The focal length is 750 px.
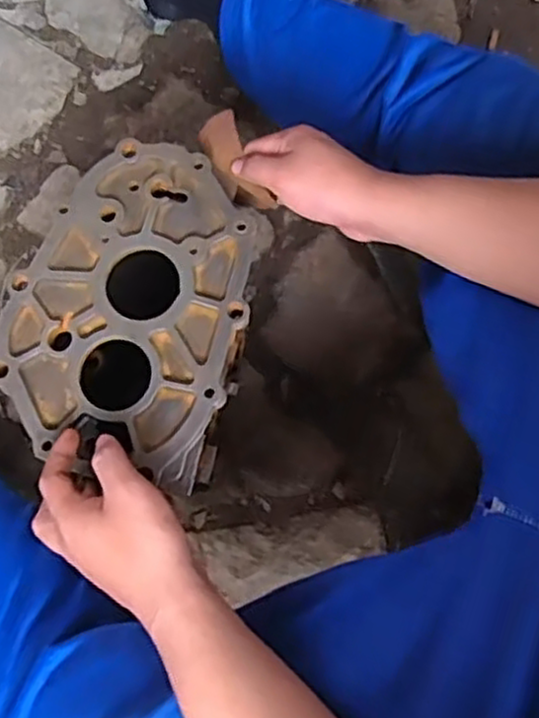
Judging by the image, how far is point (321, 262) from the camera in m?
0.860

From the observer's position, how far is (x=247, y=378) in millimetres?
854

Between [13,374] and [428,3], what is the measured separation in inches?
27.00

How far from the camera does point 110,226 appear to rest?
61.7cm

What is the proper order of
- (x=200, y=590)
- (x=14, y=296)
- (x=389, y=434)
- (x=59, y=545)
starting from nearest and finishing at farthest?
(x=200, y=590)
(x=59, y=545)
(x=14, y=296)
(x=389, y=434)

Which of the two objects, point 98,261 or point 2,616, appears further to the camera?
point 98,261

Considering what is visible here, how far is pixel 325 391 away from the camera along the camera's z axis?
0.851 meters

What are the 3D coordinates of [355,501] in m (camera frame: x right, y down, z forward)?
(0.092, 0.151, 0.838)

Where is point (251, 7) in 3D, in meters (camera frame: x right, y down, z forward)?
(-0.020, -0.385, 0.785)

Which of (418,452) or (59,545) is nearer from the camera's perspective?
(59,545)

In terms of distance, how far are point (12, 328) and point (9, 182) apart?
35.4 cm

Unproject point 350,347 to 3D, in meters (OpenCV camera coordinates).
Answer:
(0.091, -0.015, 0.849)

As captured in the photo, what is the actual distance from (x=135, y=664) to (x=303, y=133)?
398 millimetres

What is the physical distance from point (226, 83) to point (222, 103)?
3.0 centimetres

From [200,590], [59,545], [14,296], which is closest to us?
[200,590]

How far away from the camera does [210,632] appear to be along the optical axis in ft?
1.503

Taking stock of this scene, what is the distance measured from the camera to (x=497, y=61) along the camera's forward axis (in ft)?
2.024

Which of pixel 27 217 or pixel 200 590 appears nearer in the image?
pixel 200 590

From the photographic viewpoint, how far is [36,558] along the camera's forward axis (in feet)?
1.879

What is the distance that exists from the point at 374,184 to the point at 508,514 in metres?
0.246

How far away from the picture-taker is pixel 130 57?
913 millimetres

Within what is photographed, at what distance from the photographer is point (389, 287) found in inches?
33.29

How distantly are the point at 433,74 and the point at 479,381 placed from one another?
0.273m
